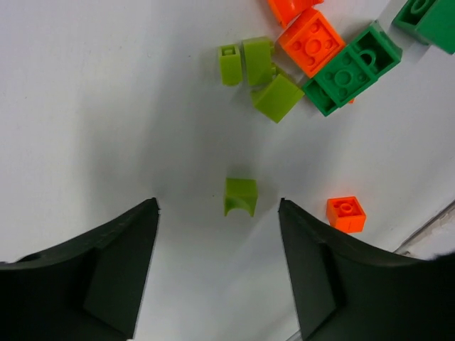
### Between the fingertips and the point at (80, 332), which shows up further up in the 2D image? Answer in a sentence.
The fingertips are further up in the 2D image.

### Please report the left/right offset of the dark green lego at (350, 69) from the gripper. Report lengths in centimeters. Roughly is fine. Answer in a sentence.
The lateral shift required before the jaws line up with the dark green lego at (350, 69) is 5 centimeters right.

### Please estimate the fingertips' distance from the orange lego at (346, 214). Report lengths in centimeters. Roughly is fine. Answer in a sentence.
Distance from the claw tips to the orange lego at (346, 214) is estimated at 7 centimeters.

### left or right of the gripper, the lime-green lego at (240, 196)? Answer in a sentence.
Relative to the end effector, the lime-green lego at (240, 196) falls on the right.

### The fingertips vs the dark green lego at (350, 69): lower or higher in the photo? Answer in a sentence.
The fingertips are lower in the photo.

